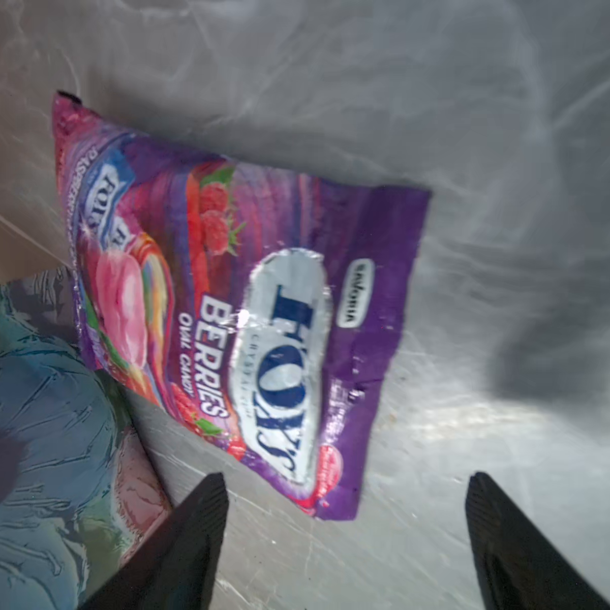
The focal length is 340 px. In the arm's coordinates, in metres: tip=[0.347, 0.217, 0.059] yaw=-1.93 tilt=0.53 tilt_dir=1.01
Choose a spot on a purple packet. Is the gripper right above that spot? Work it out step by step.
Purple packet: pixel (243, 268)
Spot straight below the gripper: (398, 399)
Offset right in the image ≈ -0.047 m
Offset up in the image ≈ 0.049 m
Image right, in the arm's axes = (cos(yaw), sin(yaw)) = (cos(-1.93), sin(-1.93)) = (-0.352, -0.936)
Image up, in the arm's axes = (-sin(yaw), cos(yaw)) = (0.936, -0.352)
Move = offset right * image right + offset up * image up = -0.047 * (-0.352, -0.936) + 0.049 * (0.936, -0.352) = (0.062, 0.027) m
Target = tip + move = (0.347, 0.217) + (0.062, 0.027) = (0.409, 0.244) m
Length of the move = sqrt(0.062^2 + 0.027^2) = 0.068 m
Lined up (within 0.02 m)? 0.068 >= 0.02, so no
